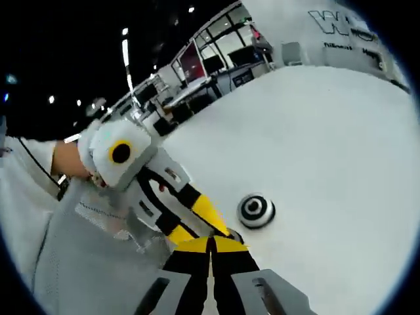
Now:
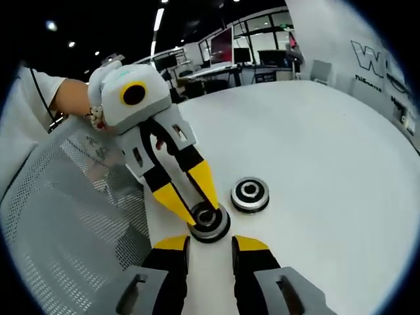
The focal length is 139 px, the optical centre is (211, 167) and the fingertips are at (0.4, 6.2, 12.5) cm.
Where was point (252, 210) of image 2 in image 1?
[261, 225]
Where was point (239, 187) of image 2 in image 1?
[243, 207]
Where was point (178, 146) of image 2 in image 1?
[176, 188]
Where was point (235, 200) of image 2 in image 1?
[244, 220]
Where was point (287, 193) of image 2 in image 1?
[291, 199]
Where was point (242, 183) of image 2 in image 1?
[245, 202]
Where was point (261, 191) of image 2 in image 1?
[264, 204]
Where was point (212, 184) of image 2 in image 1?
[215, 214]
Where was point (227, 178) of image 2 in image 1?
[230, 201]
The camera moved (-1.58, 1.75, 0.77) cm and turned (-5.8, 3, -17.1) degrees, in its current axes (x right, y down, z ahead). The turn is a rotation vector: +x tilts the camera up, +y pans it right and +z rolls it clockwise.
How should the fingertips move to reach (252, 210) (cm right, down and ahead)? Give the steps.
Same point in image 1: (261, 225)
Lens distortion: large, but it has little effect on this depth
With the camera's turn undone = (261, 225) rotated by (5.8, -3, 17.1) degrees = (235, 219)
Parallax in x = 235 - 252 = -17 px
Pixels from centre = 235 - 211 = 24 px
Depth = (focal length · move right - pixels from centre · move ahead) / parallax = (139 · (-1.58) - 24 · 0.77) / (-17) = (-219.62 - 18.48) / (-17) = -238.1 / (-17) = 14.0 cm
Right of the camera ≈ 4.4 cm
Down from the camera ≈ 4.6 cm
Offset = (right, down, depth) - fingertips = (4.4, 4.6, 14.0) - (0.4, 6.2, 12.5) = (4.0, -1.6, 1.5) cm
Between the fingers? maybe
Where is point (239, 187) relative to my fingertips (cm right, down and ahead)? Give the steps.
Same point in image 1: (243, 207)
Lens distortion: small
With the camera's turn undone = (243, 207) rotated by (5.8, -3, 17.1) degrees = (224, 198)
Parallax in x = 224 - 239 = -15 px
Pixels from centre = 224 - 211 = 13 px
Depth = (focal length · move right - pixels from centre · move ahead) / parallax = (139 · (-1.58) - 13 · 0.77) / (-15) = (-219.62 - 10.01) / (-15) = -229.63 / (-15) = 15.3 cm
Right of the camera = (x - centre x) · depth / focal length = (239 - 211) · 15.3 / 139 = 3.1 cm
Down from the camera = (y - centre y) · depth / focal length = (187 - 167) · 15.3 / 139 = 2.2 cm
Offset = (right, down, depth) - fingertips = (3.1, 2.2, 15.3) - (0.4, 6.2, 12.5) = (2.7, -4.0, 2.8) cm
Between the fingers? no
